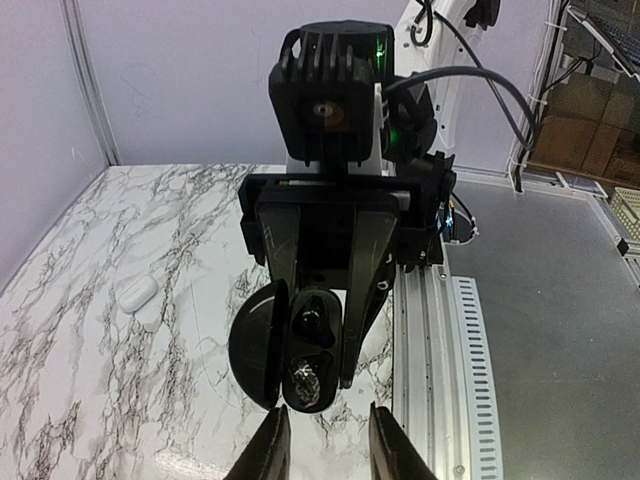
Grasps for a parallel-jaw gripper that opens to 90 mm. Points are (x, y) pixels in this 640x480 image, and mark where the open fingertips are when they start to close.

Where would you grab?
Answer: [[120, 315], [159, 279]]

